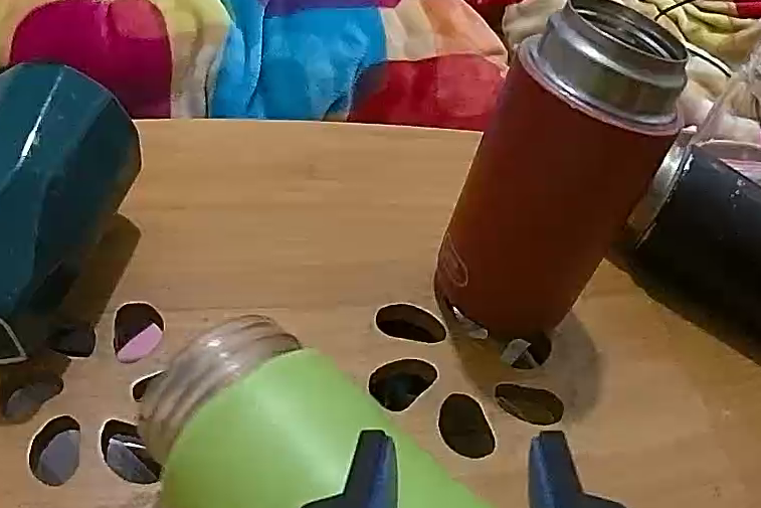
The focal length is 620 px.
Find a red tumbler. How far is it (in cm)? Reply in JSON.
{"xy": [579, 134], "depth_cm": 17.9}
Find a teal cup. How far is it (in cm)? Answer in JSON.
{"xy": [43, 165], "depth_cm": 16.0}
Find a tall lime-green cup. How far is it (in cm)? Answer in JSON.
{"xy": [250, 425], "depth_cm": 13.6}
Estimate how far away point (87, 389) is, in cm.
18.1
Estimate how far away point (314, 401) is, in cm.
14.4
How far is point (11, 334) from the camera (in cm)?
15.2
